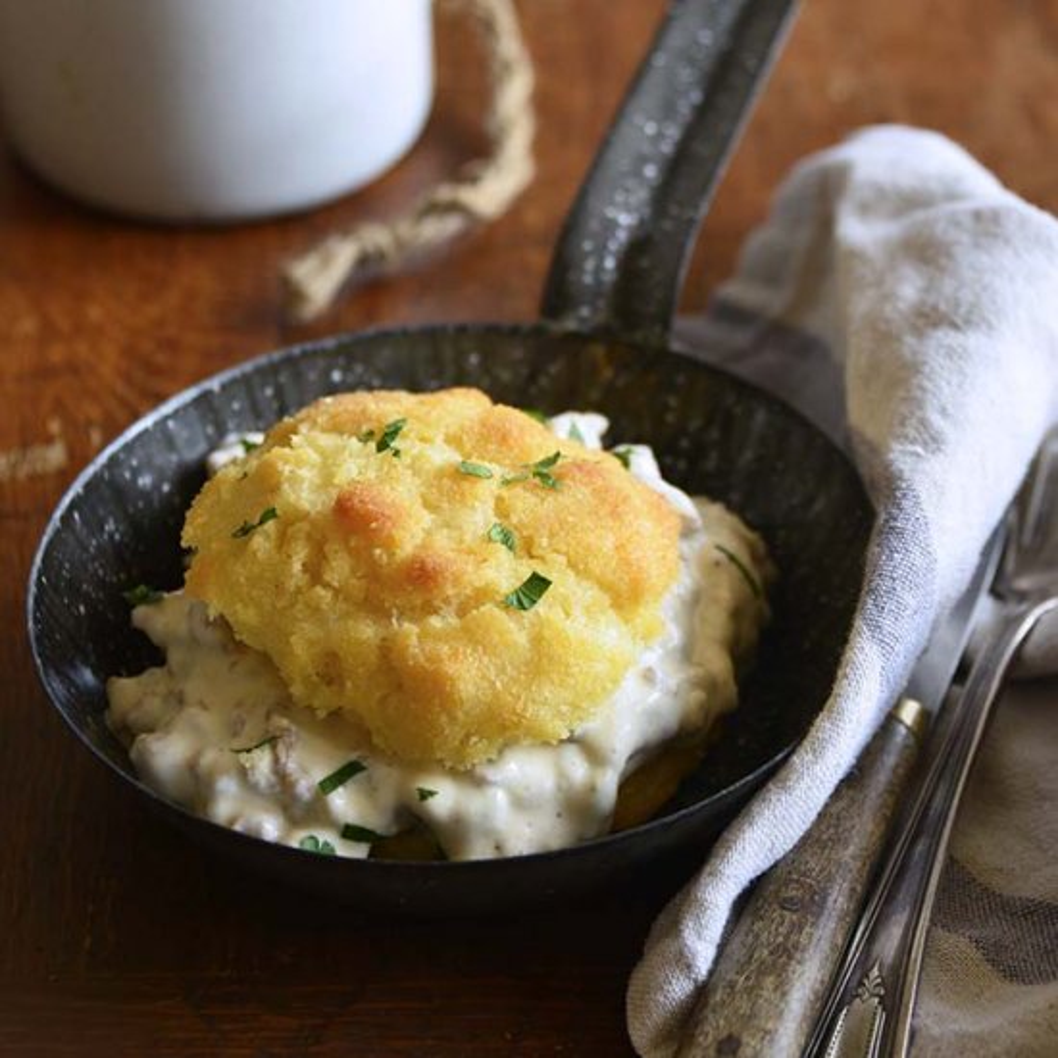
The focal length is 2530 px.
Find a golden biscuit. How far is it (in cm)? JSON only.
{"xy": [437, 570], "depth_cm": 41.7}
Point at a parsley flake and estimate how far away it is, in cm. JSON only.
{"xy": [535, 472], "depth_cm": 43.8}
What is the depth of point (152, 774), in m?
0.419
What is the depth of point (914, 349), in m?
0.488
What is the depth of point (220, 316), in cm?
59.2
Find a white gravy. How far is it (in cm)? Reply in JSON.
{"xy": [483, 806], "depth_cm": 40.9}
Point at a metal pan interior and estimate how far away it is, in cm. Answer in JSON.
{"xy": [520, 374], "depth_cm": 51.8}
